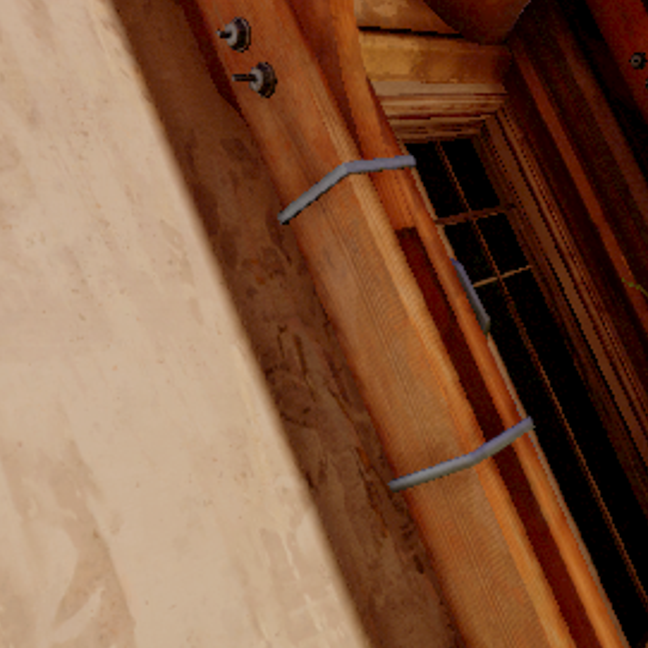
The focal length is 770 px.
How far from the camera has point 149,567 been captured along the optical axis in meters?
1.26

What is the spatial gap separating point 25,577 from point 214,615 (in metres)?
0.27

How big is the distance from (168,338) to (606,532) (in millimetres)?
1949

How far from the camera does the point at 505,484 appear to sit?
150cm

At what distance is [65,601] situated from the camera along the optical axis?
46.8 inches

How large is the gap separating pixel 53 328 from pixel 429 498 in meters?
0.71

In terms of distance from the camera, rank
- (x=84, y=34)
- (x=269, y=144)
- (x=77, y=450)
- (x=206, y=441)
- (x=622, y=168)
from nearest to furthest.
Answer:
(x=77, y=450) < (x=206, y=441) < (x=84, y=34) < (x=269, y=144) < (x=622, y=168)

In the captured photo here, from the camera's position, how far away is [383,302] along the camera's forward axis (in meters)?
1.46

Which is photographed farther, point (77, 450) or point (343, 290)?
point (343, 290)

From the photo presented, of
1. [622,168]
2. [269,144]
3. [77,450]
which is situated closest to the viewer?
[77,450]

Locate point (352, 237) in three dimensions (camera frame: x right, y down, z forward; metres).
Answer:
(0.06, -0.17, 1.48)

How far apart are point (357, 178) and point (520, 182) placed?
1.69 meters

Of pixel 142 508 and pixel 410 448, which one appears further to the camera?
pixel 410 448

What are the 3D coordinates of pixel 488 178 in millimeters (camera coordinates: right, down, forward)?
(672, -596, 3008)

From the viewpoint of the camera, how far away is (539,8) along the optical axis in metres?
2.95

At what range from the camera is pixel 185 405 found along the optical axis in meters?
1.37

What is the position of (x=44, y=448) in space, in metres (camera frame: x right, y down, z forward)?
(-0.38, 0.16, 1.23)

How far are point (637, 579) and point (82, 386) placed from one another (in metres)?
2.17

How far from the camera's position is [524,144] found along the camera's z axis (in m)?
2.92

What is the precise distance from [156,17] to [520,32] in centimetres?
173

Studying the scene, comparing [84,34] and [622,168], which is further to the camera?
[622,168]

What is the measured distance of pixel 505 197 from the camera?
297cm

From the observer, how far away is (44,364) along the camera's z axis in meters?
1.27
